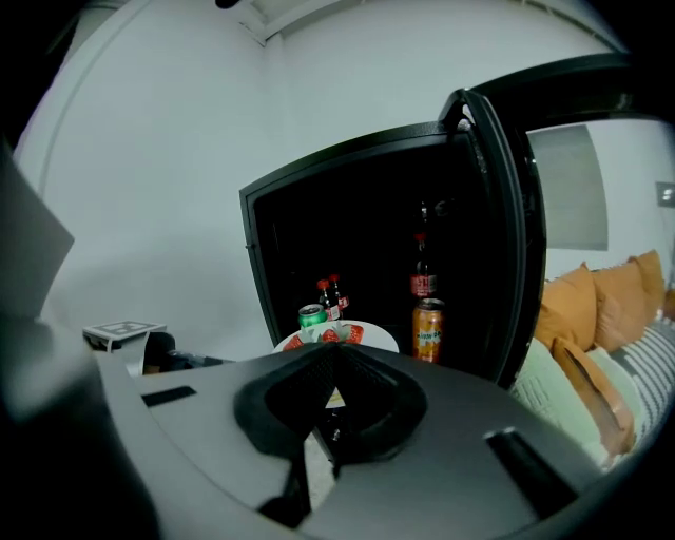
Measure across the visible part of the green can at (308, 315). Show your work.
Real size ≈ 5.9 cm
Edges: (298, 320), (325, 309)
Size in the image = sqrt((325 - 298)^2 + (320 - 309)^2) = 29 px
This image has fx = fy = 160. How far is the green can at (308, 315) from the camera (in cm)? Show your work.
Depth = focal length * real size / size in the image = 160 * 5.9 / 29 = 32.6 cm
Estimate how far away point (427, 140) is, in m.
0.138
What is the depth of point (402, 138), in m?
0.147
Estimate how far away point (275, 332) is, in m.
0.285
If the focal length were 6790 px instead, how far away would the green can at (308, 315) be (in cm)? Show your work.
Depth = focal length * real size / size in the image = 6790 * 5.9 / 29 = 1381.4 cm
